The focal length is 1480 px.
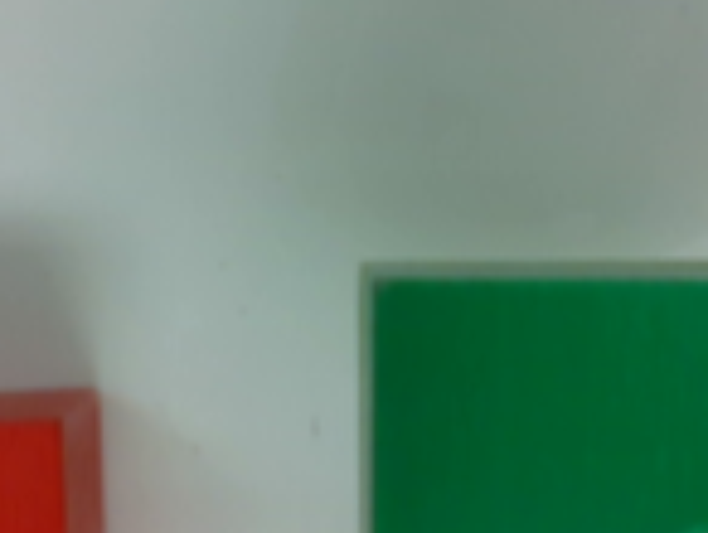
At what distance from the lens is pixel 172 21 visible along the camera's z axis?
0.208m

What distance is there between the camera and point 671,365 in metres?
0.111

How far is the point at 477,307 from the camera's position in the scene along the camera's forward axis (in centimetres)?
11.2

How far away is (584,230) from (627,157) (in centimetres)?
1.2

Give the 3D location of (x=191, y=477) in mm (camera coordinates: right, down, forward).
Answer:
(-23, 30, 213)

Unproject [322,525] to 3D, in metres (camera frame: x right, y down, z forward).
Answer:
(-0.005, 0.037, 0.213)

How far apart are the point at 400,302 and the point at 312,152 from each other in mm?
100

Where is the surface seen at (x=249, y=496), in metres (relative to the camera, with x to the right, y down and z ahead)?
(-0.015, 0.033, 0.213)

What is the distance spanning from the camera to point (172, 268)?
0.210 metres

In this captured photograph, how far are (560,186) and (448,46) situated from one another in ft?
0.084

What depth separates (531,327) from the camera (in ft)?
0.366

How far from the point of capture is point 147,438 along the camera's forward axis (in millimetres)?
212

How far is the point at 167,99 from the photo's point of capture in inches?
8.21

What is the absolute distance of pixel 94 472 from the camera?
20.4 centimetres

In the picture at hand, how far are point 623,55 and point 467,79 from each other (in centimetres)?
2.2

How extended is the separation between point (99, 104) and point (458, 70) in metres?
0.051

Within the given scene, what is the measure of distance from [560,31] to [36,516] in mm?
97

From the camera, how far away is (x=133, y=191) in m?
0.209
